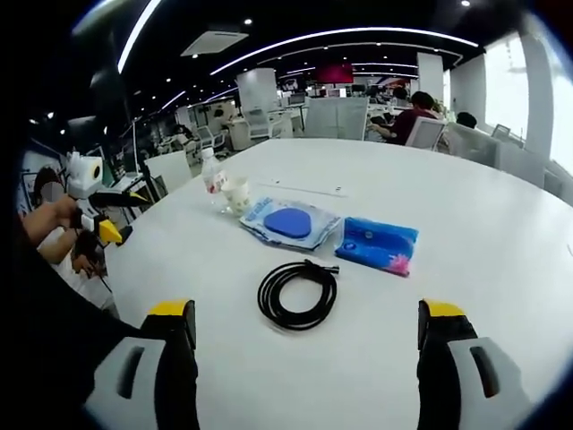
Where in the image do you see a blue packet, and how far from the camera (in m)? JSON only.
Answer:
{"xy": [380, 245], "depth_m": 0.311}

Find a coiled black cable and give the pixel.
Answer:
(298, 294)

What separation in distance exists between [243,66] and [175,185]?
5008mm

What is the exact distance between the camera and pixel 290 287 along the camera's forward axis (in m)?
0.292

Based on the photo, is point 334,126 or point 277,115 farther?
point 277,115

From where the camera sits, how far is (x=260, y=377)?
174 millimetres

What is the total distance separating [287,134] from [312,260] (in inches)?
145.36

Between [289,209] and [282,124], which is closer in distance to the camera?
[289,209]

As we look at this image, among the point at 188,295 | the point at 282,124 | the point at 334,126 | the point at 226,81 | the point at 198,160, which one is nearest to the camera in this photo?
the point at 188,295

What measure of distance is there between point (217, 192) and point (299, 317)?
14.94 inches

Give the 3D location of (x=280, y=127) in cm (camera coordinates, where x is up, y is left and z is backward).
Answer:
(169.1, 38.4, -321.8)

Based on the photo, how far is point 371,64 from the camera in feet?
14.001

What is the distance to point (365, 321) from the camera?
0.227m

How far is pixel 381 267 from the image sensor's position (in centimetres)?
28.9

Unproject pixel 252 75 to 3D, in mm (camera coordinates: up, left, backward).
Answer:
(4429, 1501, -4485)

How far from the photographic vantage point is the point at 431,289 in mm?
240

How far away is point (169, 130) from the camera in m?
4.673

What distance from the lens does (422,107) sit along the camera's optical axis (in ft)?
3.997

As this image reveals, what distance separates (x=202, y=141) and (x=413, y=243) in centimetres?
469.9
